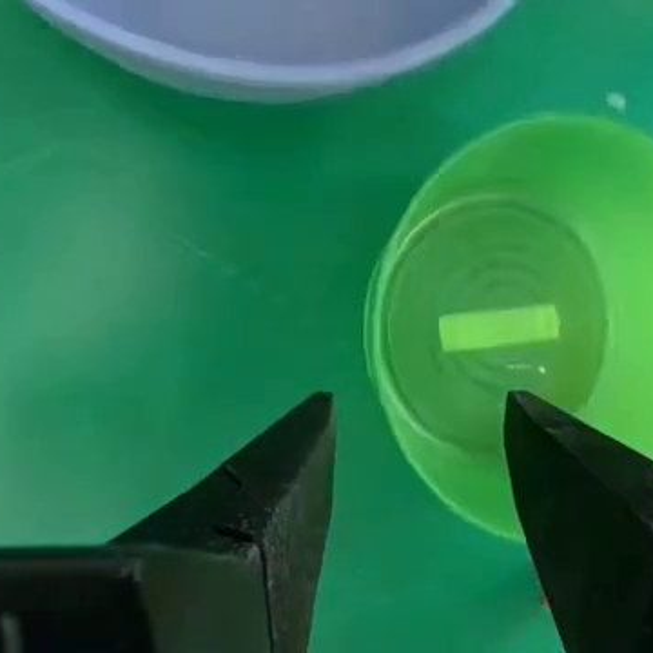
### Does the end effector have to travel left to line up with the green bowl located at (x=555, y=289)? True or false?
False.

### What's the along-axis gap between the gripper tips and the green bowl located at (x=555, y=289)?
0.089 meters from the fingertips.

